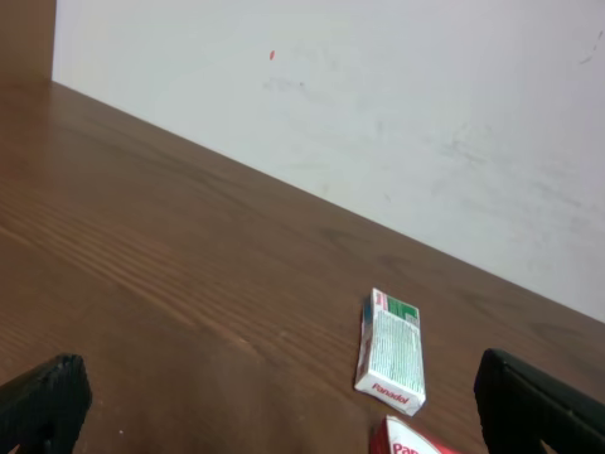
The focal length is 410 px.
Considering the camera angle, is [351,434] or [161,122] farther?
[161,122]

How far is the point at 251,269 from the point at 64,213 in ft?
0.633

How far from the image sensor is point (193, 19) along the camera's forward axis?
57.1cm

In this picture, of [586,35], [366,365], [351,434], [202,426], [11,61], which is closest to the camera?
[202,426]

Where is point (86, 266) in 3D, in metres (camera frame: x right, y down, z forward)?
(-0.186, 0.034, 0.338)

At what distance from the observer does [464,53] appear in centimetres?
51.9

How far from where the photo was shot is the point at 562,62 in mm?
503

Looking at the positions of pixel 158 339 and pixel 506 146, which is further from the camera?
pixel 506 146

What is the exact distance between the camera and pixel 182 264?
15.28 inches

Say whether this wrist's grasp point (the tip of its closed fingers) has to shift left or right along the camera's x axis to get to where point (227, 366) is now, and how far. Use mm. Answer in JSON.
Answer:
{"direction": "left", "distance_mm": 49}

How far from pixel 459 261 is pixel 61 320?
1.745ft

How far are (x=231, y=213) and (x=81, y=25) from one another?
407 millimetres

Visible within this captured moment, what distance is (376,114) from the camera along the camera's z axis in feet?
1.872

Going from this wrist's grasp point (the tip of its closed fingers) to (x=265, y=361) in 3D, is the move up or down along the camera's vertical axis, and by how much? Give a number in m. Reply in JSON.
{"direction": "down", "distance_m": 0.073}

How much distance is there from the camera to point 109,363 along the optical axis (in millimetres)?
270

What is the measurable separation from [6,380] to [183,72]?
49.4cm

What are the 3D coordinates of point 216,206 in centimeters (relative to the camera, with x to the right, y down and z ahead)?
(-10.9, -2.6, 50.6)

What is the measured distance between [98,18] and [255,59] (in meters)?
0.257

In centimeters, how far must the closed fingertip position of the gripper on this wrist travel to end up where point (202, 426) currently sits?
19.7

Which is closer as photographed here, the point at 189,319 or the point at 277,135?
the point at 189,319

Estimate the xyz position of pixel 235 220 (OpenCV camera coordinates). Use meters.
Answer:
(-0.082, -0.008, 0.492)

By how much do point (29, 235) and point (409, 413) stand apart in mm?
355

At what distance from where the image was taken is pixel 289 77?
575 millimetres

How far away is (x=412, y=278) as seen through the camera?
52.7 centimetres

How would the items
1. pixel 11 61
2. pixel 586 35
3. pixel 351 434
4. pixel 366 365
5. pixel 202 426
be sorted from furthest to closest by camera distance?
pixel 11 61 → pixel 586 35 → pixel 366 365 → pixel 351 434 → pixel 202 426

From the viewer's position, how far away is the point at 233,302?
36.9cm

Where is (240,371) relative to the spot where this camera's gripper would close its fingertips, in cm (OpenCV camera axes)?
(-4.0, 7.5, 21.1)
